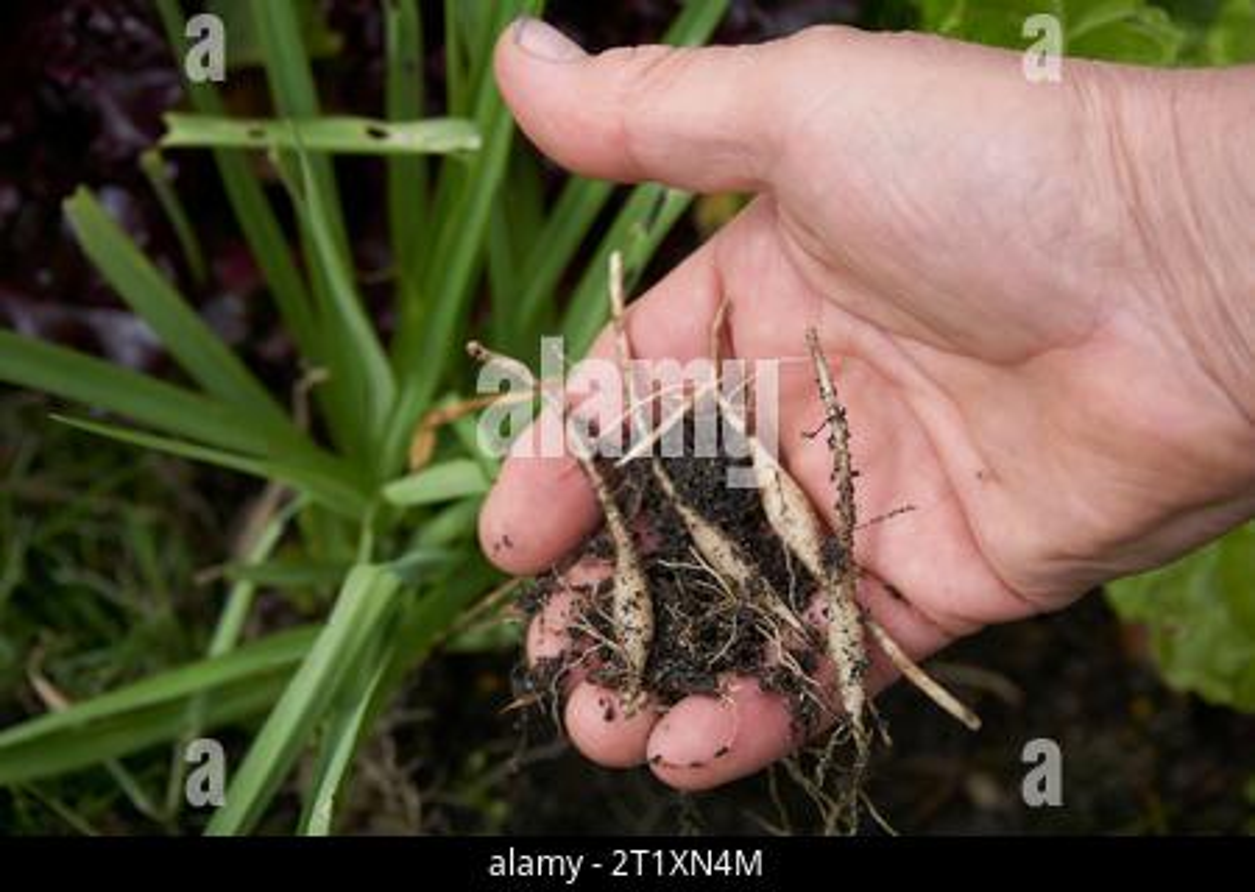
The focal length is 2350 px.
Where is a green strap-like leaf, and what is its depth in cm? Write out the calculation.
Location: (322, 135)
Edge pixels: (165, 132), (478, 137)
Size in the image = √((478 - 165)² + (137 - 132)²) = 313 px
Real size ≈ 7.5 cm
Depth = focal length × real size / size in the image = 2350 × 7.5 / 313 = 56.3 cm
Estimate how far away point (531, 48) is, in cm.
54.2
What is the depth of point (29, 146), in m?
0.63
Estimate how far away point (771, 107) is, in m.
0.53
